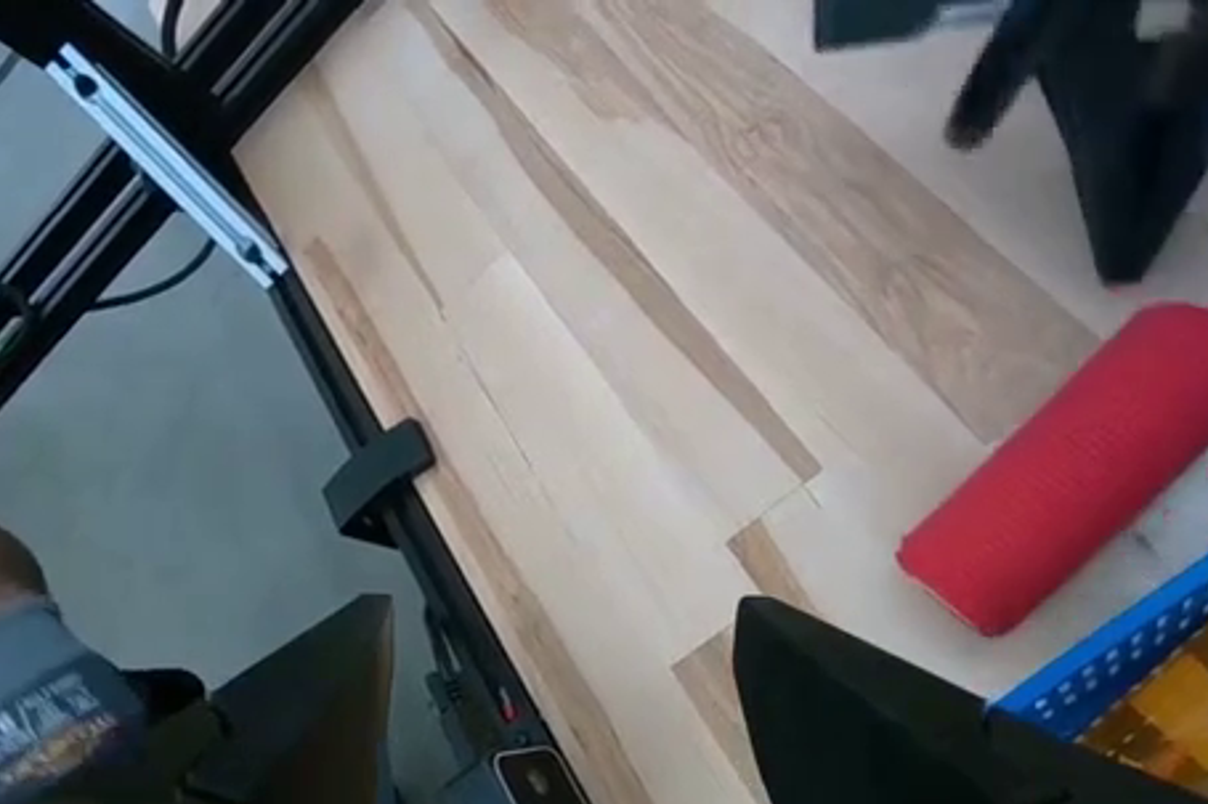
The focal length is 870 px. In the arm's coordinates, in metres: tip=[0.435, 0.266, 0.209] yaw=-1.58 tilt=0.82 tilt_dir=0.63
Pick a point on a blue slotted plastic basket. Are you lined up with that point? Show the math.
Blue slotted plastic basket: pixel (1087, 677)
Going straight down, the gripper lands at: (864, 691)
Offset right in the picture ≈ 0.061 m
Offset up in the picture ≈ 0.001 m
Picture right, in the arm's axes = (cos(yaw), sin(yaw)) = (cos(-1.58), sin(-1.58)) = (-0.009, -1.000)
Picture up, in the arm's axes = (-sin(yaw), cos(yaw)) = (1.000, -0.009)
Move = offset right × picture right + offset up × picture up = 0.061 × (-0.009, -1.000) + 0.001 × (1.000, -0.009) = (0.000, -0.061) m
New position = tip + move = (0.435, 0.266) + (0.000, -0.061) = (0.435, 0.205) m
Distance to move = √(0.000² + (-0.061)²) = 0.061 m
Lined up (within 0.02 m)? 0.061 ≥ 0.02, so no
